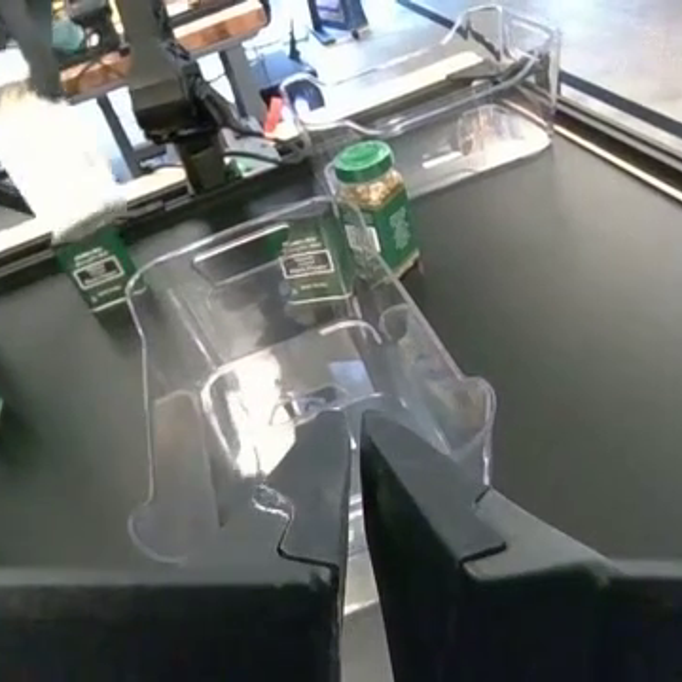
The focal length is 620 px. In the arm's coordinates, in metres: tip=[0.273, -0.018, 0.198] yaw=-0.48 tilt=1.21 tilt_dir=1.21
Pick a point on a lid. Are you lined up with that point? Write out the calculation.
Lid: at (366, 160)
Where the gripper would land if it went straight down: below the image
Gap right in the image ≈ -0.001 m
Gap up in the image ≈ 0.301 m
Image right, in the arm's axes = (cos(yaw), sin(yaw)) = (cos(-0.48), sin(-0.48)) = (0.887, -0.462)
Image up, in the arm's axes = (-sin(yaw), cos(yaw)) = (0.462, 0.887)
Move = gap right × image right + gap up × image up = -0.001 × (0.887, -0.462) + 0.301 × (0.462, 0.887) = (0.138, 0.267) m
New position = tip + move = (0.273, -0.018) + (0.138, 0.267) = (0.411, 0.249) m
Length of the move = √(0.138² + 0.267²) = 0.301 m
Lined up (within 0.02 m)? 0.301 ≥ 0.02, so no
